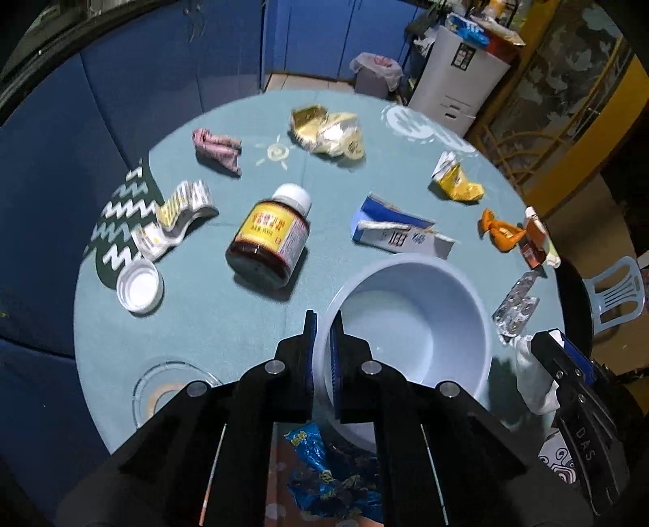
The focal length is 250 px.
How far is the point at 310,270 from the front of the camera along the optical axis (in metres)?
0.18

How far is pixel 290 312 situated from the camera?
16.9 cm

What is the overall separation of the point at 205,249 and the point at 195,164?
99 mm

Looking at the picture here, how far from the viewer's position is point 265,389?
0.217 feet

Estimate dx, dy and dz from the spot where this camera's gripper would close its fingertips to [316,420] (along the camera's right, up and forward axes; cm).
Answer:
(-0.4, -7.0, 1.0)

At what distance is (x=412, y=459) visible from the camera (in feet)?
0.14

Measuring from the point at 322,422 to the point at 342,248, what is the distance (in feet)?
0.43

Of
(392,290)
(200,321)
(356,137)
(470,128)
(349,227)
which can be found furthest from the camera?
(470,128)

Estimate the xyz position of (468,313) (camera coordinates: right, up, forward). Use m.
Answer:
(0.071, -0.026, 0.105)

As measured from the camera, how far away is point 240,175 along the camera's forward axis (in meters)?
0.21

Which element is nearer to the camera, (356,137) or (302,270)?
(302,270)

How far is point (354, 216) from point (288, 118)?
0.15 meters

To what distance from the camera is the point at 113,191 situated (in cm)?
32.8

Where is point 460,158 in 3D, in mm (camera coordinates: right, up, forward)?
(190, 141, 286)

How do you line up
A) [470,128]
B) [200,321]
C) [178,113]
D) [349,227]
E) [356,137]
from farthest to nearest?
1. [470,128]
2. [178,113]
3. [356,137]
4. [349,227]
5. [200,321]

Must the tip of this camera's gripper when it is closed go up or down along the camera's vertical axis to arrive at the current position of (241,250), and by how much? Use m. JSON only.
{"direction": "up", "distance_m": 0.040}

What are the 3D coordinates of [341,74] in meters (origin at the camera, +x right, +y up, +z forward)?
(0.126, 1.283, 1.371)

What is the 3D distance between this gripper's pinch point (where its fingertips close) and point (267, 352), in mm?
52

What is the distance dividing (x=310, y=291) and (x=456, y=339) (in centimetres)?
10.4

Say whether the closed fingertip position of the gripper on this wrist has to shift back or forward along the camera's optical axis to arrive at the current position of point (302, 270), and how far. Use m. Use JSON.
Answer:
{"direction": "forward", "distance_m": 0.053}

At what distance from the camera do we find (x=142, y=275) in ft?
0.51

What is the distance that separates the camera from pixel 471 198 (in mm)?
238

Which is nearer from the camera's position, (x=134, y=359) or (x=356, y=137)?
(x=134, y=359)

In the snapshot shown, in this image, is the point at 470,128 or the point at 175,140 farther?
the point at 470,128

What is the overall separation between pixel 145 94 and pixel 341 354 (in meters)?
0.58

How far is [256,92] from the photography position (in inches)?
45.59

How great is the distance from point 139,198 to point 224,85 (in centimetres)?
82.4
